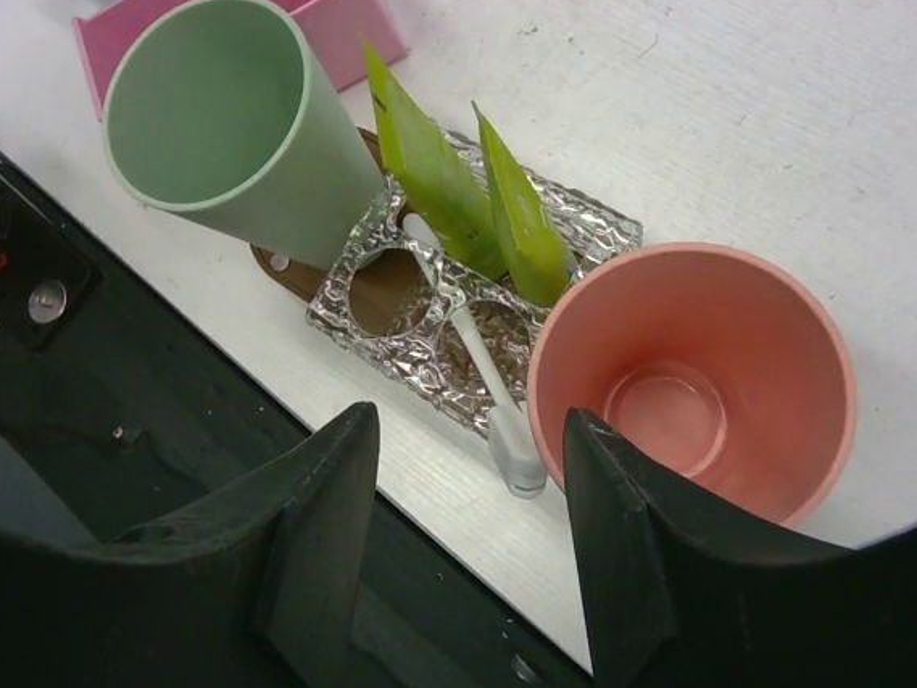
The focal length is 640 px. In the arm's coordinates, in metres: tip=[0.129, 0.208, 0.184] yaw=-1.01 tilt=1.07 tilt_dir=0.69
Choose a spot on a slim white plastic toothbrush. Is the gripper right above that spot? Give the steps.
Slim white plastic toothbrush: pixel (513, 450)
Where the gripper would land: (517, 431)
Error right in the picture: about -0.001 m
Error up in the picture: about -0.007 m
Picture right, in the arm's axes = (cos(yaw), sin(yaw)) = (cos(-1.01), sin(-1.01)) = (0.532, -0.847)
Picture up, in the arm's axes = (-sin(yaw), cos(yaw)) = (0.847, 0.532)
Move = error right * picture right + error up * picture up = -0.001 * (0.532, -0.847) + (-0.007) * (0.847, 0.532) = (-0.006, -0.003) m
Target = tip + move = (0.129, 0.208) + (-0.006, -0.003) = (0.123, 0.205) m
Length of the move = sqrt((-0.006)^2 + (-0.003)^2) = 0.007 m
Lined up (within 0.02 m)? 0.007 < 0.02, so yes
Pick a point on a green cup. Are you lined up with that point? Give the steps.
Green cup: pixel (231, 136)
Where the gripper would land: (517, 431)
Error right in the picture: about -0.141 m
Error up in the picture: about 0.139 m
Picture right, in the arm's axes = (cos(yaw), sin(yaw)) = (cos(-1.01), sin(-1.01)) = (0.532, -0.847)
Picture up, in the arm's axes = (-sin(yaw), cos(yaw)) = (0.847, 0.532)
Move = error right * picture right + error up * picture up = -0.141 * (0.532, -0.847) + 0.139 * (0.847, 0.532) = (0.043, 0.193) m
Target = tip + move = (0.129, 0.208) + (0.043, 0.193) = (0.172, 0.401) m
Length of the move = sqrt(0.043^2 + 0.193^2) = 0.198 m
Lined up (within 0.02 m)? 0.198 >= 0.02, so no
